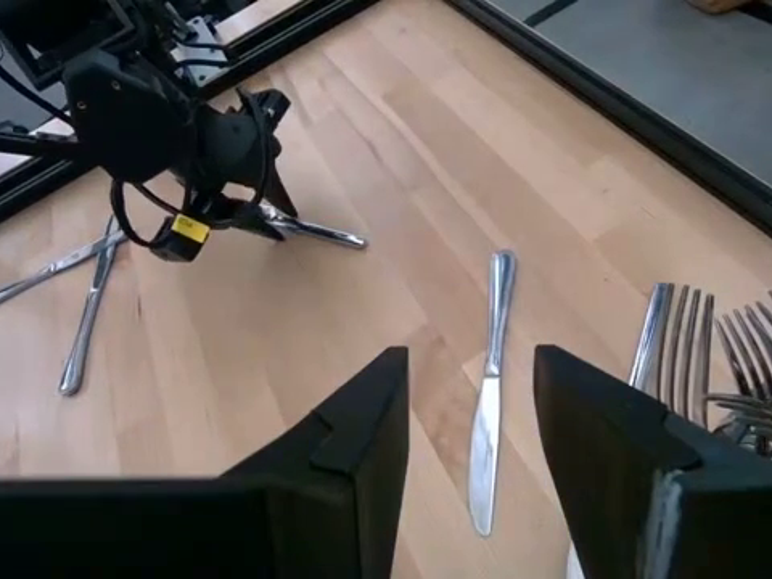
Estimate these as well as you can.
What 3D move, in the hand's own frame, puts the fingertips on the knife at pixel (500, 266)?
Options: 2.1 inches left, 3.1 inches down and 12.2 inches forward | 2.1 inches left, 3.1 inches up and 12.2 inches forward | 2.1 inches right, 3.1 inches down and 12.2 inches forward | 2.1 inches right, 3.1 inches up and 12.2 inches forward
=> 2.1 inches right, 3.1 inches down and 12.2 inches forward
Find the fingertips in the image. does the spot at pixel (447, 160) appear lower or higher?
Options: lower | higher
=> higher
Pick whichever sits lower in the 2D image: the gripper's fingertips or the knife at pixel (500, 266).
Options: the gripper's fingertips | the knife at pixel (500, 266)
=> the gripper's fingertips
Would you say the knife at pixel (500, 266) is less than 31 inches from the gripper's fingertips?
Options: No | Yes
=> Yes
